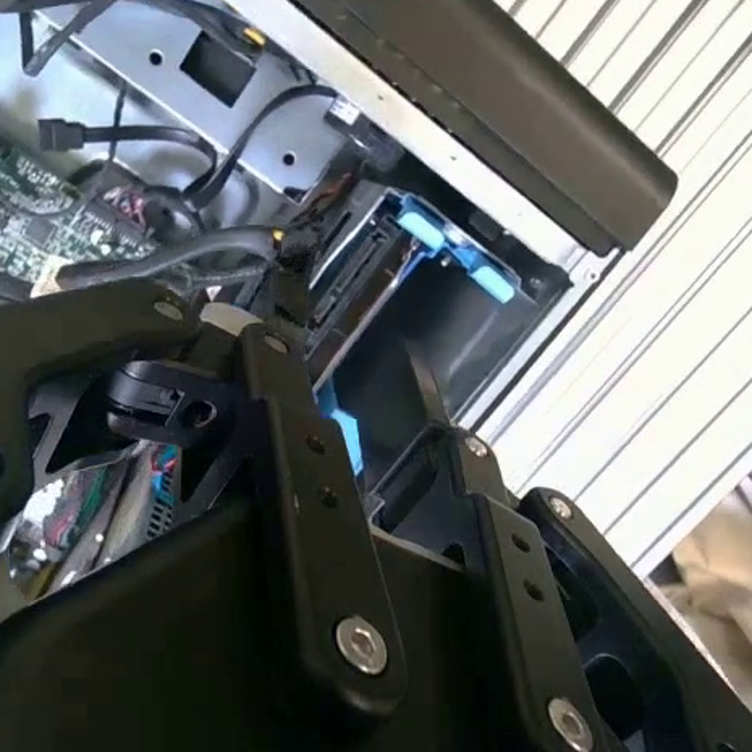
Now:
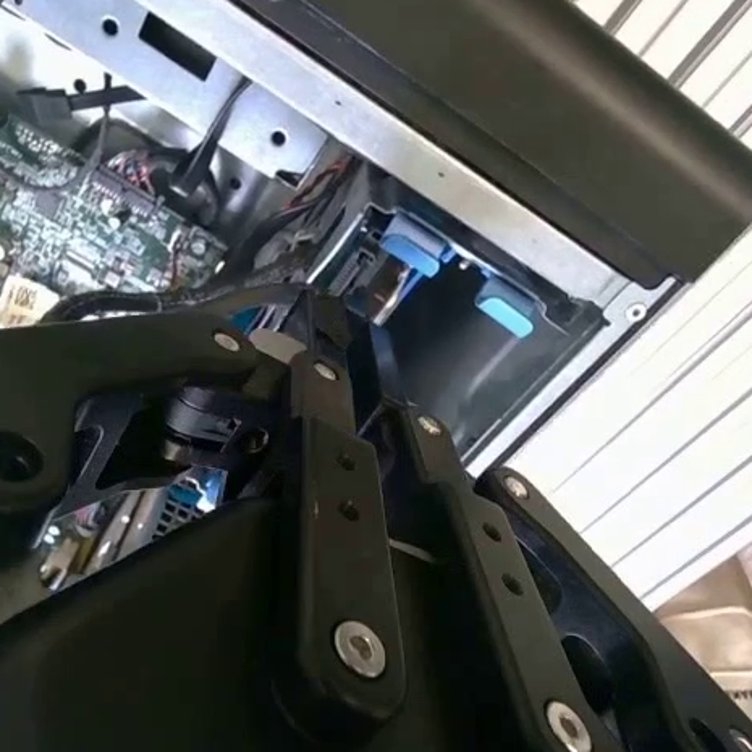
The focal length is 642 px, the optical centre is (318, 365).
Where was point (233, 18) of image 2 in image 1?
[308, 28]
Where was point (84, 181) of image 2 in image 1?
[78, 212]
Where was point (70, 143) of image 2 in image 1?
[67, 177]
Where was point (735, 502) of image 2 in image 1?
[641, 525]
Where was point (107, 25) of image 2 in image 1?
[153, 56]
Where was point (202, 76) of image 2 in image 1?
[230, 103]
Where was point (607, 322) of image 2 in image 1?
[571, 284]
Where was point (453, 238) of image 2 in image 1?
[451, 218]
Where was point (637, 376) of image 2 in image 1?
[556, 406]
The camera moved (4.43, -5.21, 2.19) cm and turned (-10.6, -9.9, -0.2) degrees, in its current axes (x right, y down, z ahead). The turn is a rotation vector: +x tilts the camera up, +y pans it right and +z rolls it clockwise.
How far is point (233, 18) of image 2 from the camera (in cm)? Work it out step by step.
Same point in image 1: (308, 28)
Lens distortion: small
With the camera's turn undone = (308, 28) rotated by (10.6, 9.9, 0.2) degrees = (428, -148)
Disparity in x = 428 - 233 = 195 px
Pixels from centre = 428 - 318 = 110 px
Depth = (focal length * move right - pixels from centre * move ahead) / disparity = (642 * 4.43 - 110 * 2.19) / 195 = (2844.06 - 240.9) / 195 = 2603.16 / 195 = 13.3 cm
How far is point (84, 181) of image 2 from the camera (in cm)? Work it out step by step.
Same point in image 1: (78, 212)
Lens distortion: small
With the camera's turn undone = (78, 212) rotated by (10.6, 9.9, 0.2) degrees = (188, 89)
Disparity in x = 188 - 84 = 104 px
Pixels from centre = 188 - 318 = -130 px
Depth = (focal length * move right - pixels from centre * move ahead) / disparity = (642 * 4.43 - (-130) * 2.19) / 104 = (2844.06 - (-284.7)) / 104 = 3128.76 / 104 = 30.1 cm
